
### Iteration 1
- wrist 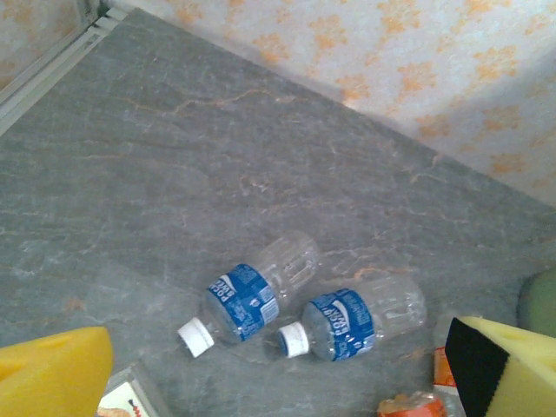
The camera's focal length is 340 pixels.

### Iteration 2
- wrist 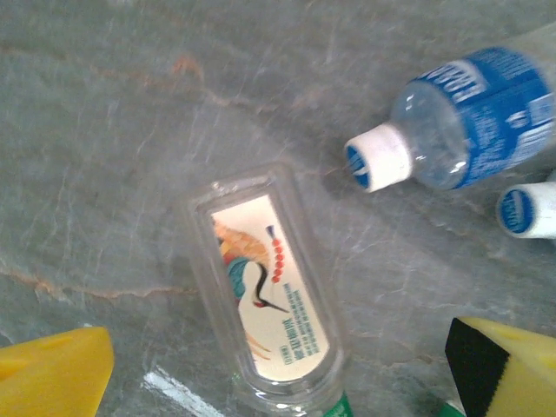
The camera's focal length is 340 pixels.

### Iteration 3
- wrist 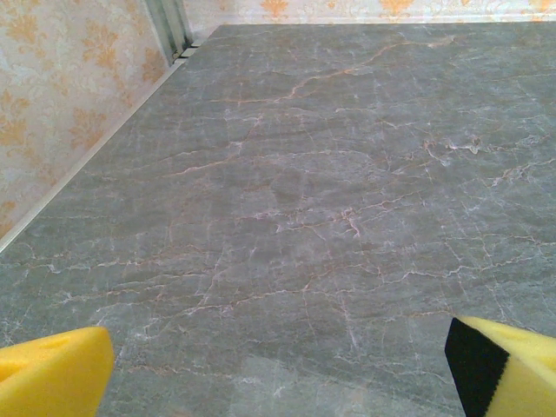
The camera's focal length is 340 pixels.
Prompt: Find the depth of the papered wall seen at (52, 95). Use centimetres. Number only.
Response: 33.9

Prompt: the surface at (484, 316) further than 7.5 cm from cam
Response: yes

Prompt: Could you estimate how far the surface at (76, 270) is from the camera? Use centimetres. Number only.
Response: 21.6

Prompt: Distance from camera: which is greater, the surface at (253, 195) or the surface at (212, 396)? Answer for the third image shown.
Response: surface at (253, 195)

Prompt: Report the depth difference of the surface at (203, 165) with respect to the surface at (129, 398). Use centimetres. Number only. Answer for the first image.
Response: 18.2

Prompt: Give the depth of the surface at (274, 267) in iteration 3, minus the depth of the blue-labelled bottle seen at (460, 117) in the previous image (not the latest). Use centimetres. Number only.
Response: 4.6

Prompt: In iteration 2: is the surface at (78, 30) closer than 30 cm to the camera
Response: yes

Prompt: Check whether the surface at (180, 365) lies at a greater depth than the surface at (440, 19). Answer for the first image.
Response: no

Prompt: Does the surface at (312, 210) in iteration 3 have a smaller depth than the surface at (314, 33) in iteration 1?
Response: yes

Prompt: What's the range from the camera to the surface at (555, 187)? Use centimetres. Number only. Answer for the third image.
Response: 20.9

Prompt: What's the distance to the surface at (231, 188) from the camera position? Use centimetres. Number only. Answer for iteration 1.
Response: 43.6

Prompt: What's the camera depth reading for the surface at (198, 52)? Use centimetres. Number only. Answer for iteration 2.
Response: 20.5

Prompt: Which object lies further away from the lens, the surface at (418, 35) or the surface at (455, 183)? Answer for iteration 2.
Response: surface at (418, 35)

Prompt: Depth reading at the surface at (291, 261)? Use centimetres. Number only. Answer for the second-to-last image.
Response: 14.4

